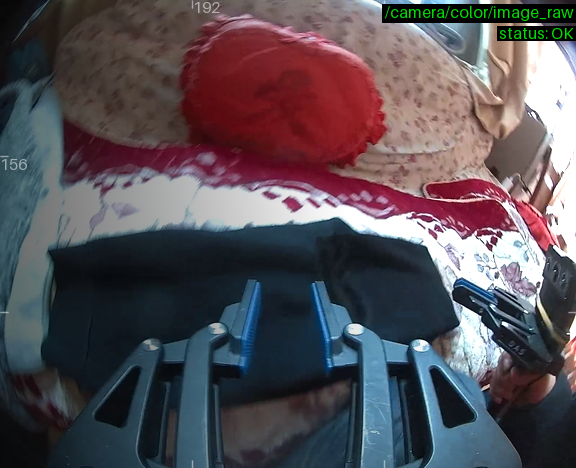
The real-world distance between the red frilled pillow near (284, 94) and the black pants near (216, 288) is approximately 33cm.
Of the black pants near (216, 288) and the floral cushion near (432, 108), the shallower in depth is the black pants.
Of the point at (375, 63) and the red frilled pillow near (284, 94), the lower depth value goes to the red frilled pillow near (284, 94).
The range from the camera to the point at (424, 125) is 52cm.
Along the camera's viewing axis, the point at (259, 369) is 13cm out.
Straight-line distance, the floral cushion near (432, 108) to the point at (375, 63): 26cm.
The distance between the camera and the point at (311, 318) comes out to 16cm.
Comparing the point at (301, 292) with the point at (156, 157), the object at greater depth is the point at (156, 157).
